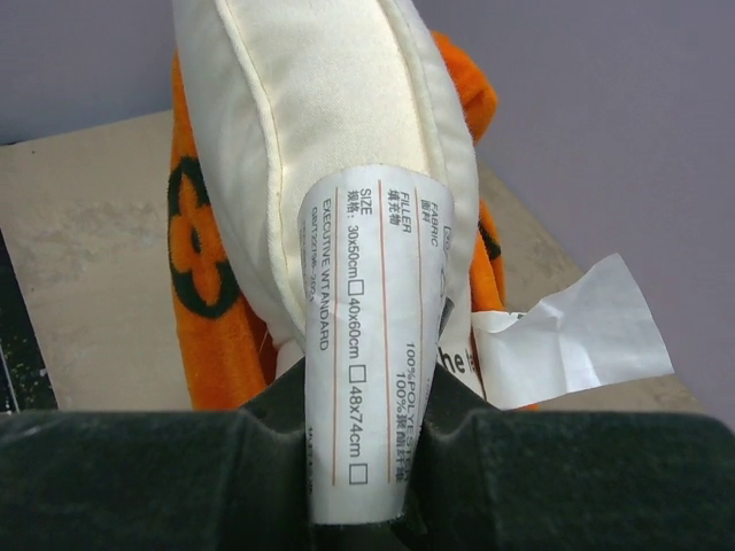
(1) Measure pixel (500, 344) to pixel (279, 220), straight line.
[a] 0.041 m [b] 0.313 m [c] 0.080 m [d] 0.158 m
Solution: c
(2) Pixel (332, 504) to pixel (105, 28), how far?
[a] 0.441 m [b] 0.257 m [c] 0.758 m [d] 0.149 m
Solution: c
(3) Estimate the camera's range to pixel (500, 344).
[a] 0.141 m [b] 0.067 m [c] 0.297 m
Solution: a
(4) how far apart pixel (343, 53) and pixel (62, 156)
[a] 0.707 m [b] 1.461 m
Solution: a
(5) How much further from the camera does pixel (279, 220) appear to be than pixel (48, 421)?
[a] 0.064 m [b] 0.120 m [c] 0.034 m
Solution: a
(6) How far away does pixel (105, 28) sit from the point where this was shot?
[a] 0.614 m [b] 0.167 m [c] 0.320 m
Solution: a
